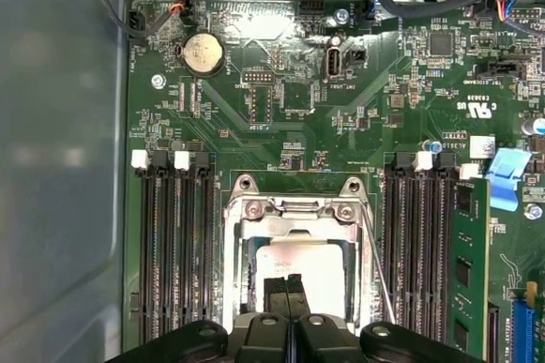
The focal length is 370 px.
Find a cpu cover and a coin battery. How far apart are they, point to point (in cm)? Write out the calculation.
Cpu cover: at (244, 230), depth ≈ 18.6 cm
Coin battery: at (202, 54), depth ≈ 18.8 cm
Difference in the image plane ≈ 9.1 cm
Depth difference = 18.8 - 18.6 = 0.2 cm
Total distance = √(difference in the image plane² + depth difference²) = √(9.1² + 0.2²) = 9.1 cm
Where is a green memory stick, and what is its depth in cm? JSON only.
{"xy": [467, 260], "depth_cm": 17.0}
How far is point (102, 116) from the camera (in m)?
0.174
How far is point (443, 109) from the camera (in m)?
0.191
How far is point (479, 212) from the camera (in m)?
0.163
